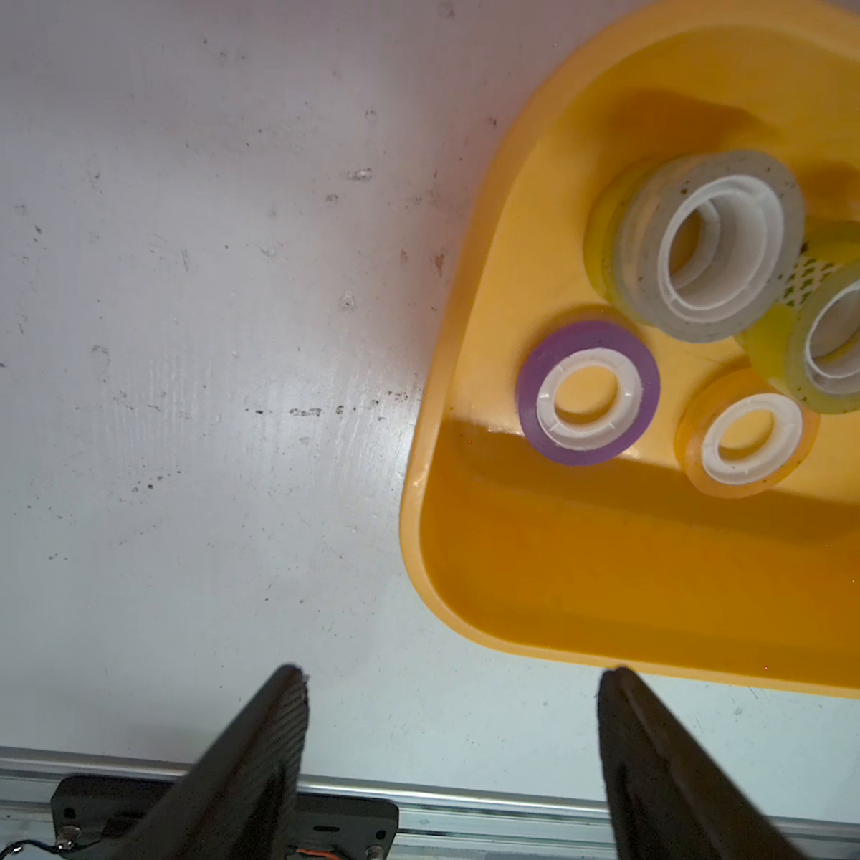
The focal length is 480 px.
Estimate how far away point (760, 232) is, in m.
0.13
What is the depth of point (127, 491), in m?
0.20
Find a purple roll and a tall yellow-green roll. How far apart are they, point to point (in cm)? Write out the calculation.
Purple roll: at (584, 345), depth ≈ 17.1 cm
Tall yellow-green roll: at (842, 338), depth ≈ 15.8 cm
Difference in the image plane ≈ 8.1 cm
Depth difference = 17.1 - 15.8 = 1.3 cm
Straight-line distance = √(difference in the image plane² + depth difference²) = √(8.1² + 1.3²) = 8.2 cm
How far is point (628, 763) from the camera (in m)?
0.08
